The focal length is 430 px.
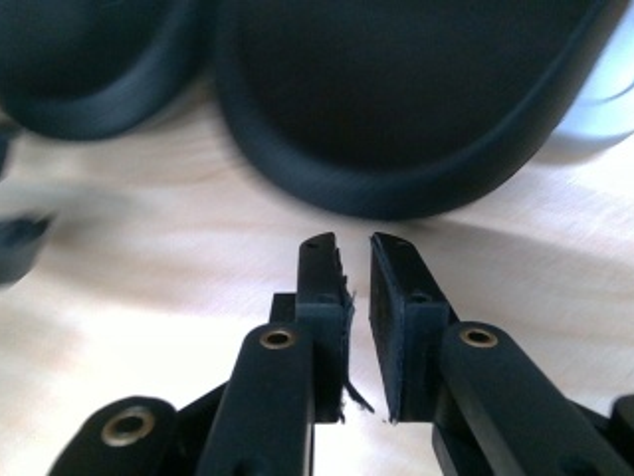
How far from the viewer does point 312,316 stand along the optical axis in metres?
0.07

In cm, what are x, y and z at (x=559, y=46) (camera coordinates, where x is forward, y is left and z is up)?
(8.9, -5.0, 4.0)

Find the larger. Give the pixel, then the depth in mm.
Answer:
[413, 100], 94 mm

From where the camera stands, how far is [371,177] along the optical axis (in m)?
0.09

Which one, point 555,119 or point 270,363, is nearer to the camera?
point 270,363

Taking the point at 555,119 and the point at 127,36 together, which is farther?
the point at 127,36

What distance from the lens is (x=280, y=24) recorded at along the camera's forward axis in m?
0.10

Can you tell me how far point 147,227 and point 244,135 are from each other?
0.06m

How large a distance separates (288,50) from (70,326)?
11.8 cm

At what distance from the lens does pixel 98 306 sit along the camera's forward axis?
14.7cm

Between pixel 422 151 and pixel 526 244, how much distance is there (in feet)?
0.16

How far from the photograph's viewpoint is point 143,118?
0.388ft

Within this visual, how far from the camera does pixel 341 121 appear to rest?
0.319 feet

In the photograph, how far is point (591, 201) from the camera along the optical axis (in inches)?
4.61

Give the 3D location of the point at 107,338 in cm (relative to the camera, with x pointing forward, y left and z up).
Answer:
(14.5, 7.1, -3.4)

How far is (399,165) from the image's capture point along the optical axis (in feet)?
0.30

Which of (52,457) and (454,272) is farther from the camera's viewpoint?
(52,457)

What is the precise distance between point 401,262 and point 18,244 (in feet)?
0.32
